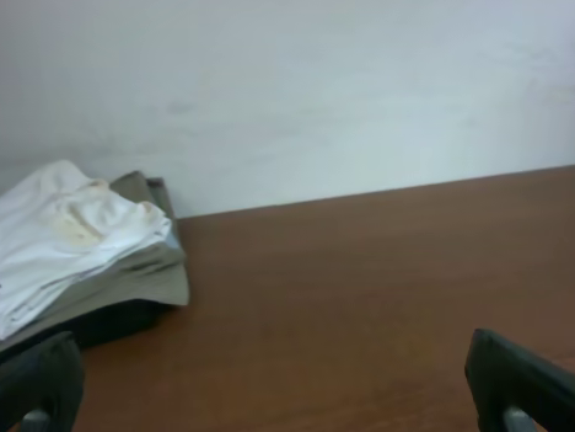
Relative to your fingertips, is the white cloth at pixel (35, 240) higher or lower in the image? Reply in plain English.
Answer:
The white cloth at pixel (35, 240) is higher in the image.
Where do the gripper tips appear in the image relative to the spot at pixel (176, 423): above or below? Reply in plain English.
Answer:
In the image, the gripper tips are above the spot at pixel (176, 423).
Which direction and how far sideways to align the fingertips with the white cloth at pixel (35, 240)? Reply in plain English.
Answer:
With respect to the gripper tips, the lateral displacement of the white cloth is 27cm left.
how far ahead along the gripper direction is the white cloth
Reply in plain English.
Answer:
Looking down the gripper's axis, the fingertips are behind the white cloth by 31cm.
